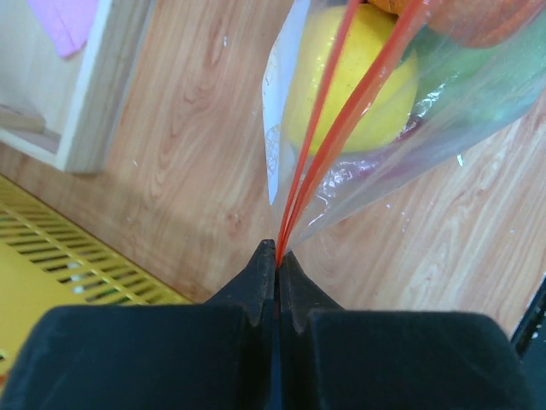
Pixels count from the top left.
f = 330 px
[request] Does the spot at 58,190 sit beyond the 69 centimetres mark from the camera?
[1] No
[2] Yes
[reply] 1
